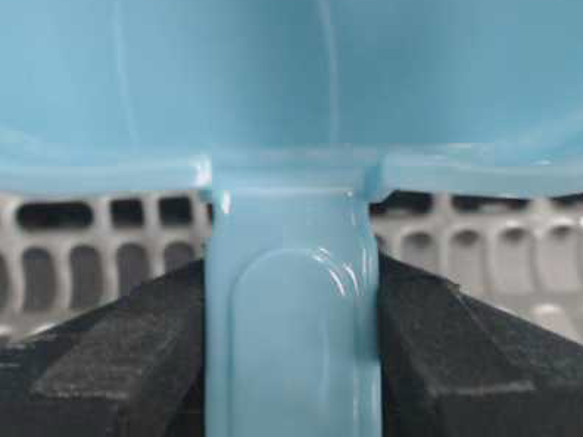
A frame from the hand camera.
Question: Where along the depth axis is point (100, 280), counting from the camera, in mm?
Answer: 256 millimetres

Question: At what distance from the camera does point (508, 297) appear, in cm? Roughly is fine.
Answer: 26 centimetres

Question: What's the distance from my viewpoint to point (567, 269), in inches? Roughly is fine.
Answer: 10 inches

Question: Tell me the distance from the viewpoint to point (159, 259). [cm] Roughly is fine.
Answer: 26 centimetres

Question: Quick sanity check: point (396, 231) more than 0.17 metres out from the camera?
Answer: yes

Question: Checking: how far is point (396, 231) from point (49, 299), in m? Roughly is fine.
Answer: 0.10 metres

